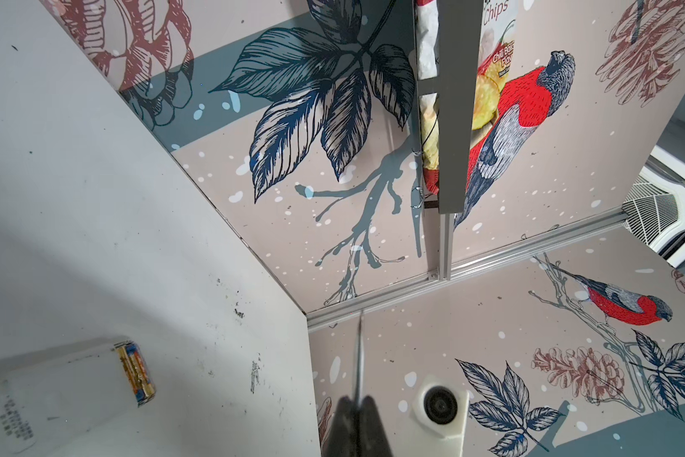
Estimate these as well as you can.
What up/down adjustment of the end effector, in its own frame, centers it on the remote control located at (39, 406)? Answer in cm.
The TCP, moving up or down in the gripper frame to center on the remote control located at (39, 406), needs to go 6.3 cm down.
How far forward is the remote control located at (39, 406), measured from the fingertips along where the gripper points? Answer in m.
Approx. 0.048 m.
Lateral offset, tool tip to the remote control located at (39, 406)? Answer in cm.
Roughly 18.0 cm to the left for the remote control located at (39, 406).
